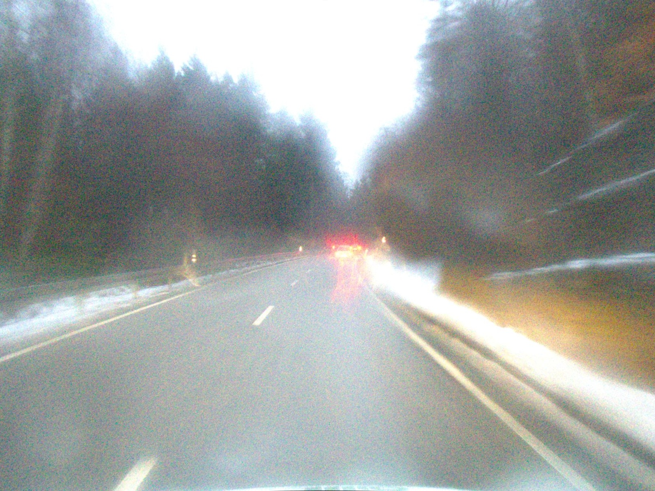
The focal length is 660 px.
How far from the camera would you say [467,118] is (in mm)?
26656

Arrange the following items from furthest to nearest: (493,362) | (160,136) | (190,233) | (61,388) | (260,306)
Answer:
(190,233), (160,136), (260,306), (493,362), (61,388)

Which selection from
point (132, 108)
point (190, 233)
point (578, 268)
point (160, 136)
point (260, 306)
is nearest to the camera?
point (578, 268)

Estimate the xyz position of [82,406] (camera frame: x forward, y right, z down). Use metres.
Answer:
(6.64, -2.47, 1.55)

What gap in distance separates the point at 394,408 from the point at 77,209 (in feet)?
76.5

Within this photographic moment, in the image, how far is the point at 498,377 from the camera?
8.06 metres

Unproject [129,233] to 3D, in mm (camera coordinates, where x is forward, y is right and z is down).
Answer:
(32517, -9787, -584)

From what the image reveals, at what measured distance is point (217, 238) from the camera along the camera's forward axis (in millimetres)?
52063

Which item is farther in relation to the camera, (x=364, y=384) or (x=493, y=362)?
(x=493, y=362)

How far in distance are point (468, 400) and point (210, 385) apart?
9.29 feet

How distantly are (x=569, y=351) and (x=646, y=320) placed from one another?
1.93 m

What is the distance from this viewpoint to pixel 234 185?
2285 inches

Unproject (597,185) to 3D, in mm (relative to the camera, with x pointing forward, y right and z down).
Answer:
(9465, 3852, -819)

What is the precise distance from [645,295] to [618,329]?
0.57 meters

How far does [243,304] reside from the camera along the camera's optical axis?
17.4 meters

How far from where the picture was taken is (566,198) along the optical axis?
35.2ft

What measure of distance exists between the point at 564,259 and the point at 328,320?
5.69 meters

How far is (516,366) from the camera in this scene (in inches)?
324

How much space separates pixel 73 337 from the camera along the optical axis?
11.1 m

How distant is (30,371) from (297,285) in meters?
17.3

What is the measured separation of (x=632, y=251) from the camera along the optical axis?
746 cm

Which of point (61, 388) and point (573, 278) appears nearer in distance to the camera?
point (61, 388)

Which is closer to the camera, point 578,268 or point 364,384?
point 364,384
